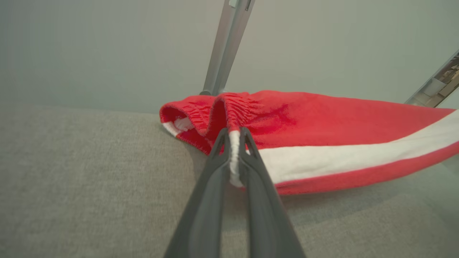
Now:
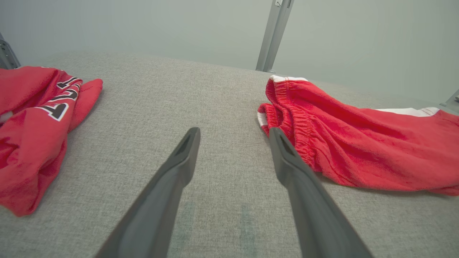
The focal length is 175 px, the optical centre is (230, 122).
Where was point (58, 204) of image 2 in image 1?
out of view
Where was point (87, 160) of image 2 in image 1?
out of view
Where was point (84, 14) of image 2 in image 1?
out of view
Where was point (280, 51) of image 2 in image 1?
[235, 66]
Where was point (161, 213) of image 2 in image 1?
on the gripper
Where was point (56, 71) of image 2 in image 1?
out of view
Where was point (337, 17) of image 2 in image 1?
[304, 29]
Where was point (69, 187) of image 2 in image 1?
out of view
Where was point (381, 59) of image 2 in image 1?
[342, 79]
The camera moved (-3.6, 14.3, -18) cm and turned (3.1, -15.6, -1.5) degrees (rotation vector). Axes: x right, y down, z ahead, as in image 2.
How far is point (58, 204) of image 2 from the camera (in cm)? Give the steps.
Same point in image 1: out of view, so can't triangulate
Depth by eye ≈ 13.0 cm
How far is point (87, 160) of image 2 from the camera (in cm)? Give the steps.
Same point in image 1: out of view, so can't triangulate
Depth by eye ≈ 16.1 cm
